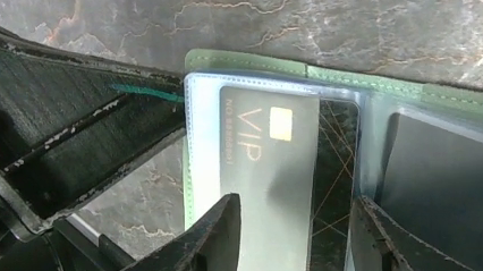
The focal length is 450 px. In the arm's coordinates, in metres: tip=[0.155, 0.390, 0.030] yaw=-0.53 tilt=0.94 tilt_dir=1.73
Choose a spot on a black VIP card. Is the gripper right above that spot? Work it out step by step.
Black VIP card: at (288, 145)
Spot straight below the gripper: (306, 201)
Offset right in the image ≈ -0.007 m
Offset up in the image ≈ 0.019 m
Image right, in the arm's axes = (cos(yaw), sin(yaw)) = (cos(-0.53), sin(-0.53)) = (0.863, -0.506)
Image up, in the arm's axes = (-sin(yaw), cos(yaw)) = (0.506, 0.863)
Move = offset right × image right + offset up × image up = -0.007 × (0.863, -0.506) + 0.019 × (0.506, 0.863) = (0.004, 0.020) m
New position = tip + move = (0.155, 0.390) + (0.004, 0.020) = (0.159, 0.410) m
Length of the move = √(0.004² + 0.020²) = 0.02040 m
Lined up (within 0.02 m)? 0.02040 ≥ 0.02, so no
